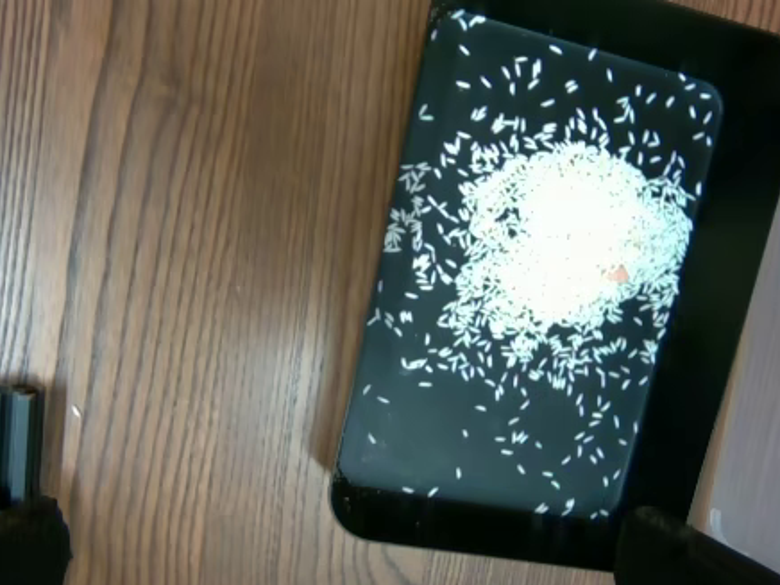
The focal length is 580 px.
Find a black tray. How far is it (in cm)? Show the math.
Pixel: (432, 491)
Edge pixels: (387, 243), (742, 318)
Span in pixels = sqrt((742 - 387)^2 + (318 - 243)^2) = 363 px
Real span ≈ 18.3 cm
Distance from the camera = focal length * real span / span in pixels = 580 * 18.3 / 363 = 29.2 cm
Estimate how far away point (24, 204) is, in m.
0.273
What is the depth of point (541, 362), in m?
0.313
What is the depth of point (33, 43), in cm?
26.4
